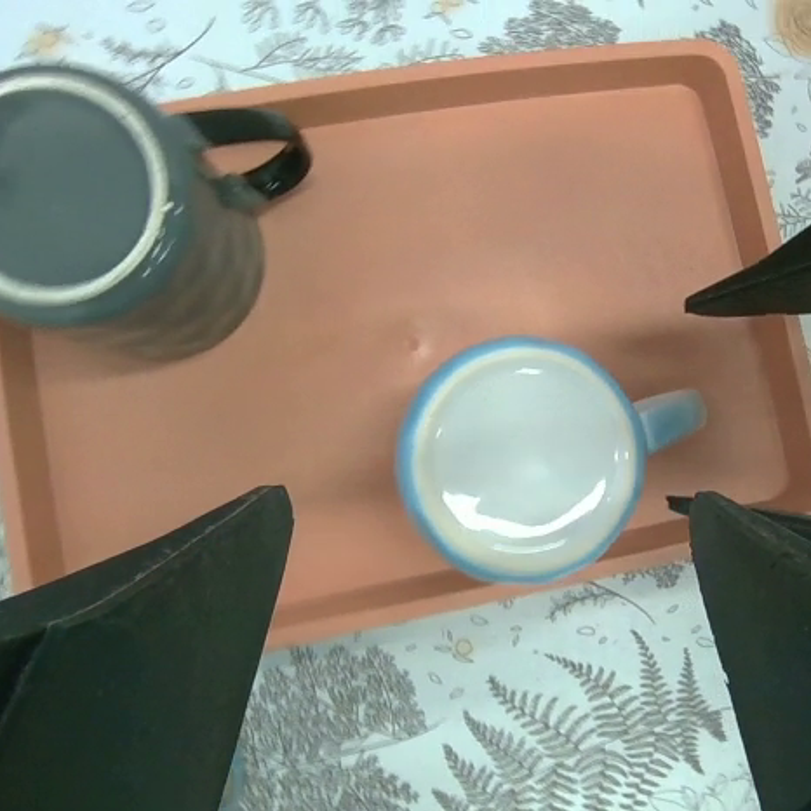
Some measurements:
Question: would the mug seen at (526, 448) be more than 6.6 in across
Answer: No

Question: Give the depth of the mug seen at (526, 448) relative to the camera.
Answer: 8.6 in

